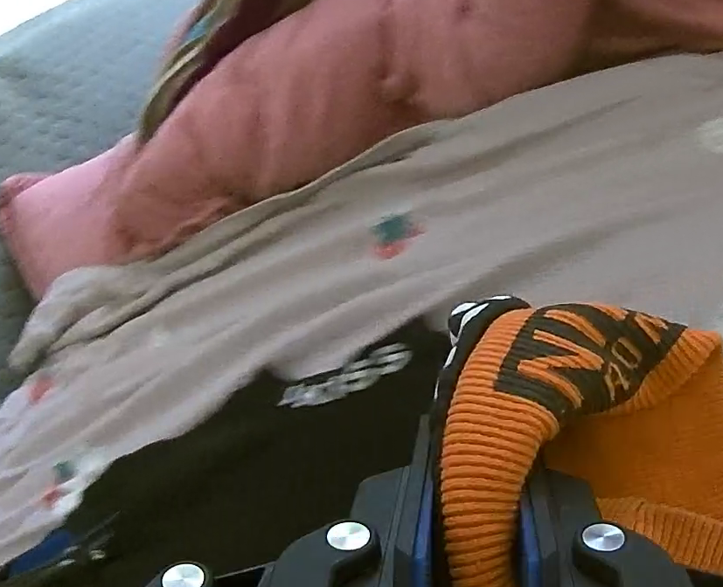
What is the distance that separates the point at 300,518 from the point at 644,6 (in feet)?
1.709

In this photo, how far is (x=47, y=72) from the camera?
3.306 feet

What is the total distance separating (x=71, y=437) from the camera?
0.532m

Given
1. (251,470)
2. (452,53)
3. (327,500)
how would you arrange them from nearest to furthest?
(327,500) < (251,470) < (452,53)

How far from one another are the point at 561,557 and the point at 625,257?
28.3cm

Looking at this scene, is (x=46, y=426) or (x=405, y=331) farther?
(x=46, y=426)

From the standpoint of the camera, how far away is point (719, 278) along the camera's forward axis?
0.840ft

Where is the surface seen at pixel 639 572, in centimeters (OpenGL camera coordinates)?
(3.6, -3.9, -5.9)

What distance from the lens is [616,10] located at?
0.440 m

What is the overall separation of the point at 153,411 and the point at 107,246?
0.390 m

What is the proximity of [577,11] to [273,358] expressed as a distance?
408 millimetres

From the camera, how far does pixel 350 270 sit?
0.459 metres

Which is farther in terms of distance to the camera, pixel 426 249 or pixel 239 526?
pixel 426 249

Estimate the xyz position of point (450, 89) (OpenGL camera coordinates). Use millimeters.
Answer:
(78, 193, -476)

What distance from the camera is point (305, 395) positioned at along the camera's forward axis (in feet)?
1.216

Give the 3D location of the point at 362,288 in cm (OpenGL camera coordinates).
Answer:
(0.1, 0.4, -42.9)

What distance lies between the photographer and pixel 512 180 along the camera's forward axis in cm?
43.1

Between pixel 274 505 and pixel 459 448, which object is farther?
pixel 274 505

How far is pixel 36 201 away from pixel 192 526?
2.573 ft

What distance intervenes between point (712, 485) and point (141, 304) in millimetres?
680

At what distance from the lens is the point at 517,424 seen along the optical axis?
87mm

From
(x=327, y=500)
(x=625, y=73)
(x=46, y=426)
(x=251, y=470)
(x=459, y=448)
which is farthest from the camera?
(x=46, y=426)

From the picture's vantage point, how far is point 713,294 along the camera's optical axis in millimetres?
252
